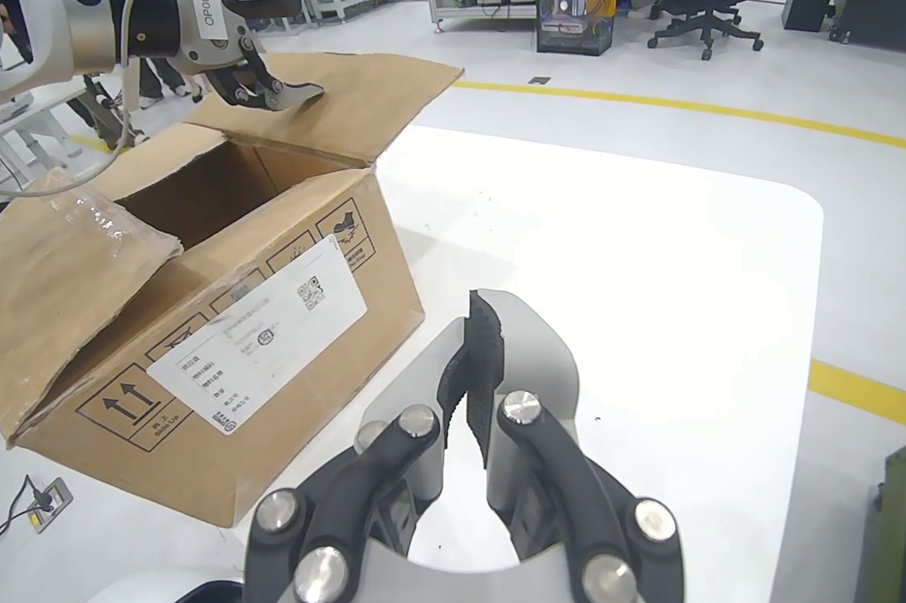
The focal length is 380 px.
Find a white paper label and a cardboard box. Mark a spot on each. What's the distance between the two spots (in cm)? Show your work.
White paper label: pixel (259, 329), depth ≈ 23.5 cm
Cardboard box: pixel (194, 471), depth ≈ 23.6 cm
Gap across the image ≈ 9.9 cm
Depth gap = 23.6 - 23.5 = 0.1 cm
Distance = √(gap across the image² + depth gap²) = √(9.9² + 0.1²) = 9.9 cm
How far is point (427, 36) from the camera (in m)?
3.127
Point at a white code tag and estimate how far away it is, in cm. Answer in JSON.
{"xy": [206, 6], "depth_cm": 23.0}
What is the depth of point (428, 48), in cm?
292.4
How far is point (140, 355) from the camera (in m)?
0.186
